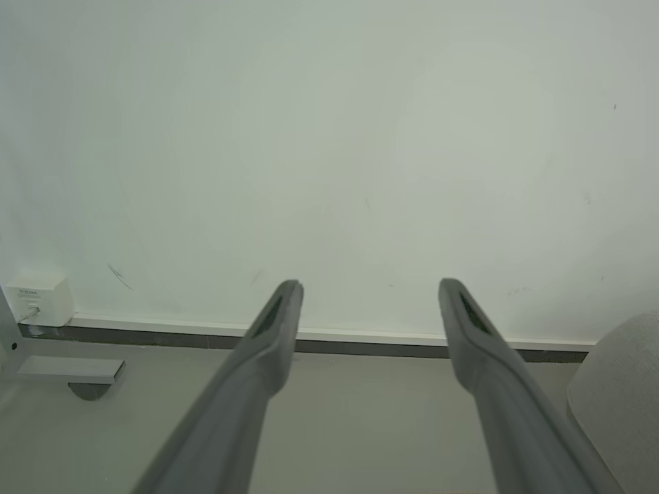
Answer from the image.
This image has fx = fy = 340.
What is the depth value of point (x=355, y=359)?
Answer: 78.2 cm.
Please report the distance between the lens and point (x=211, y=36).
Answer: 51.4 cm.
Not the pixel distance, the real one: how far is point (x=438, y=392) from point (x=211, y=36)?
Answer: 77.3 cm.
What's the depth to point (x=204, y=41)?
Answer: 51.6 cm.
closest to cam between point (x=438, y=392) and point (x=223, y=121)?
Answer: Point (x=223, y=121).
